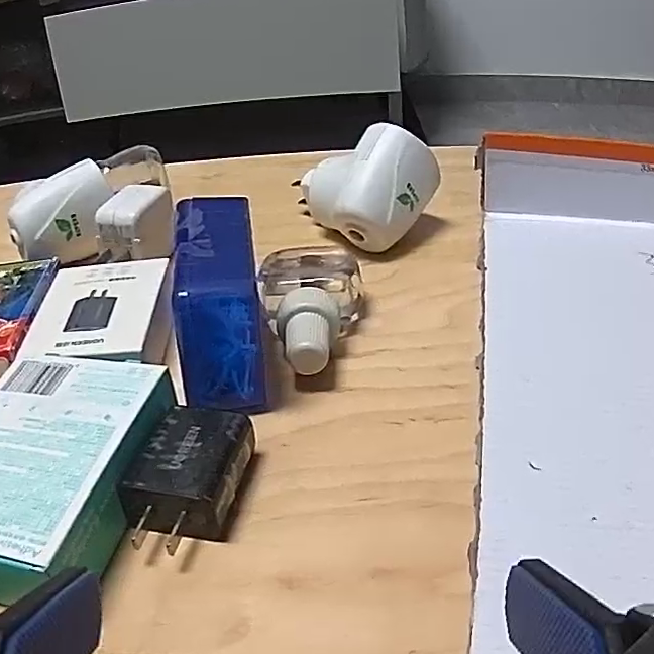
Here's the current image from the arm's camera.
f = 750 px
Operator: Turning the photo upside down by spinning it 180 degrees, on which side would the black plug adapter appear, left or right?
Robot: right
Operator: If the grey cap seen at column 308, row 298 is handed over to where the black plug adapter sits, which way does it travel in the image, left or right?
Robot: left
